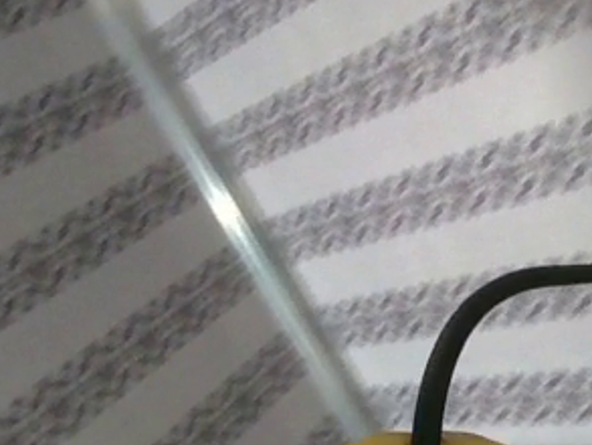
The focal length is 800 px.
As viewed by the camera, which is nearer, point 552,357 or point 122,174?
point 552,357

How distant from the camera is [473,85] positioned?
28.90 inches

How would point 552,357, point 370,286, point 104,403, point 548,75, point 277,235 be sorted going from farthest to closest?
point 277,235 → point 370,286 → point 104,403 → point 552,357 → point 548,75

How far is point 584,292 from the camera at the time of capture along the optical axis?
76.4 cm

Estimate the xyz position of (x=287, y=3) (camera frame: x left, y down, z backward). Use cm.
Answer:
(0.8, -23.0, -83.3)

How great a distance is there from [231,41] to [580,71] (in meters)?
0.42

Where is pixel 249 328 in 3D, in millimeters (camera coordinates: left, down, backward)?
(56, 133, -1034)

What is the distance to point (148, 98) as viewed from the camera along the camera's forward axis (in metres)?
1.00

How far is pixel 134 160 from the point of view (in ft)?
3.21

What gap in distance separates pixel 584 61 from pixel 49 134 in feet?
1.92

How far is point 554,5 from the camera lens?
0.64m

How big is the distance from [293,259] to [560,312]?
1.212ft

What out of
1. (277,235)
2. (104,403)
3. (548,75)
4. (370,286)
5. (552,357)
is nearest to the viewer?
(548,75)

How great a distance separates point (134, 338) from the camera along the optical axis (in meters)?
0.94

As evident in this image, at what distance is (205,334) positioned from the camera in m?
1.00

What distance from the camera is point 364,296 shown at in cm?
98.9

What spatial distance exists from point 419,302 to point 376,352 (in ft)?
0.43

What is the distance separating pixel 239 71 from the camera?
0.93 metres

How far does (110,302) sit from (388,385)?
0.37 m

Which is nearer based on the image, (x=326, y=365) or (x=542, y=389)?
(x=542, y=389)

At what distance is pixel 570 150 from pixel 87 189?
54.0 cm

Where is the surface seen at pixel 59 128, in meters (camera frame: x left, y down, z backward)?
(0.261, -0.106, -0.929)
